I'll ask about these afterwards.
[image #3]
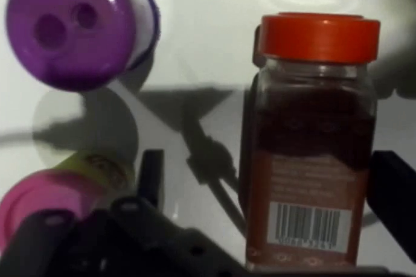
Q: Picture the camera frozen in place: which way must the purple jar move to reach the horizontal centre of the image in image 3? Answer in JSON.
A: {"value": "right"}
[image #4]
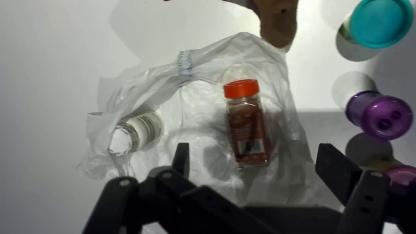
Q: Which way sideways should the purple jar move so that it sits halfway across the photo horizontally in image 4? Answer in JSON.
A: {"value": "left"}
